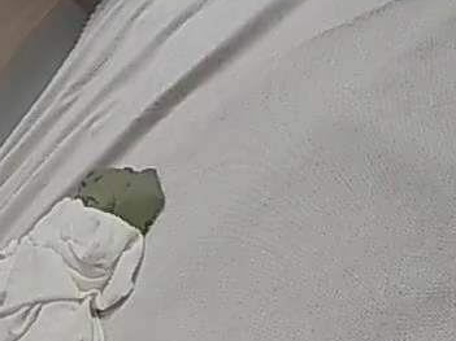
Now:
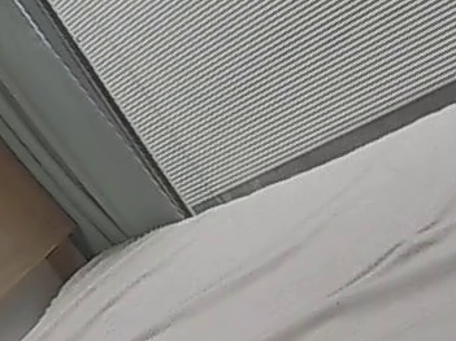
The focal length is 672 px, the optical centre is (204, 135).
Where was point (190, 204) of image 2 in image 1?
out of view
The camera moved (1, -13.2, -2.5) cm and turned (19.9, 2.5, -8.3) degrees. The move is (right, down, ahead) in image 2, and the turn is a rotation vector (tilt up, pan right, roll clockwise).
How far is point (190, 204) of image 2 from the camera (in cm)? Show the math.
Same point in image 1: out of view, so can't triangulate
Estimated depth ≈ 157.6 cm
